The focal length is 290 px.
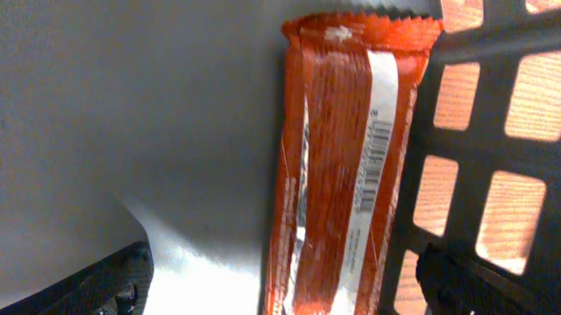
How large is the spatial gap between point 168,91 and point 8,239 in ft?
0.215

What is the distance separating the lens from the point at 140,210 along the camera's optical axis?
0.095 meters

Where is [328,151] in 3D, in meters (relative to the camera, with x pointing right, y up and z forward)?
(0.016, 0.002, 0.100)

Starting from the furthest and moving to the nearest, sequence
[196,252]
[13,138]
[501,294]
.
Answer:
[196,252], [13,138], [501,294]

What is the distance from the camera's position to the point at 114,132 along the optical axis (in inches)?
3.50

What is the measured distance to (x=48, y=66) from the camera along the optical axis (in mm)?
81

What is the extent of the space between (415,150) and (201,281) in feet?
0.312

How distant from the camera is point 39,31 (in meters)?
0.079

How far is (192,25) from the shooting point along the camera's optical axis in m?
0.091

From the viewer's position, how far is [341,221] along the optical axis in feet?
0.342

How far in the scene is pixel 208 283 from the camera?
4.21 inches

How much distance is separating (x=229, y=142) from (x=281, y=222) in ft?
0.114

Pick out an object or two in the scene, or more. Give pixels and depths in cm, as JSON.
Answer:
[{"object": "orange bar", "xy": [329, 166], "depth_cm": 10.1}]

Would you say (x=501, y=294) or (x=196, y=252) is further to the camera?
(x=196, y=252)

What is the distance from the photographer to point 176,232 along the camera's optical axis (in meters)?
0.100

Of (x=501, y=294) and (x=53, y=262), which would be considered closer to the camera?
(x=501, y=294)

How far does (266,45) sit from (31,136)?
3.05 inches

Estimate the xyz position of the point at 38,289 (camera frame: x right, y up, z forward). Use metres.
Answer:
(-0.078, -0.042, 0.090)
